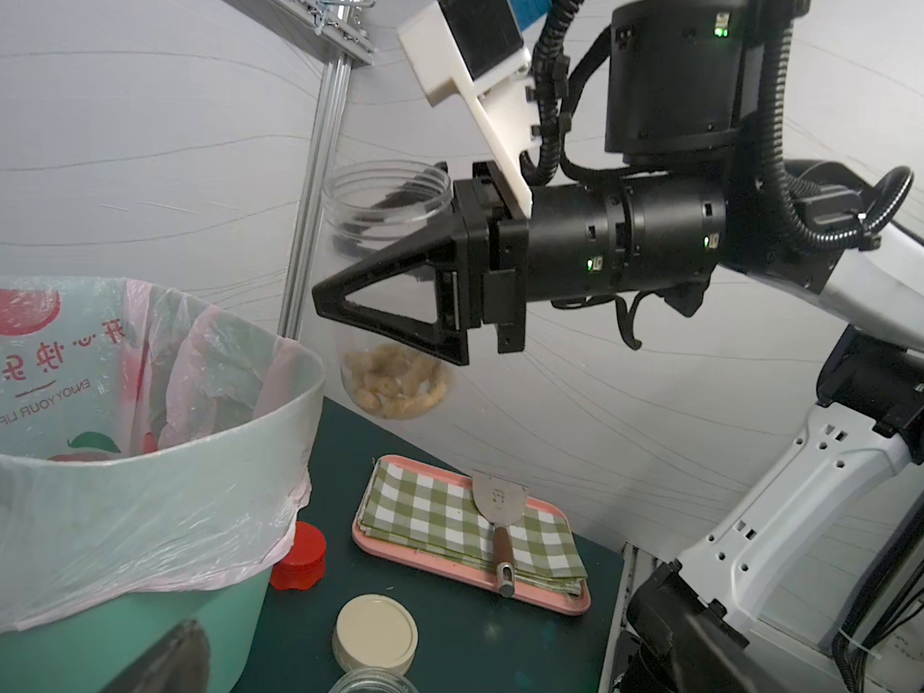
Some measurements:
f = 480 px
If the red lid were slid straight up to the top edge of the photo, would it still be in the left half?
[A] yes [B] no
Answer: A
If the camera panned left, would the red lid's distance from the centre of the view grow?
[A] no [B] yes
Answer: A
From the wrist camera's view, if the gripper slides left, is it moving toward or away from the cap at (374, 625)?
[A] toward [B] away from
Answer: A
